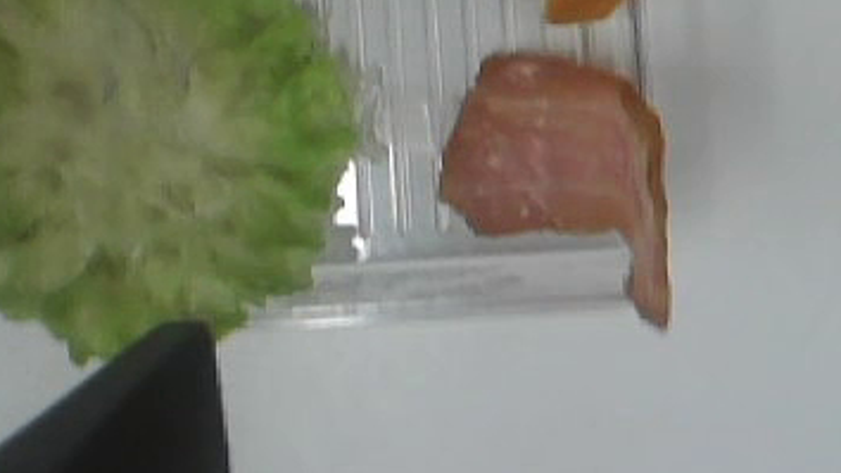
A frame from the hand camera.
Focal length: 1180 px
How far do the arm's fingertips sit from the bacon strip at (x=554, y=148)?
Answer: roughly 19.8 cm
